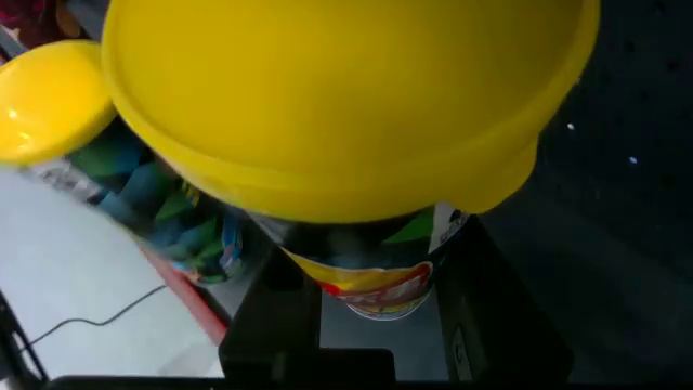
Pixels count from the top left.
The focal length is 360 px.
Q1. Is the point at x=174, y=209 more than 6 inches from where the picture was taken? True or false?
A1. true

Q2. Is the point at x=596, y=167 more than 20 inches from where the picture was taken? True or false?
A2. false

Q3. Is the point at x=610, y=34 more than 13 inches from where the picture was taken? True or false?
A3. false

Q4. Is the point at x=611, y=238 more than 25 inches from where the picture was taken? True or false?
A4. false

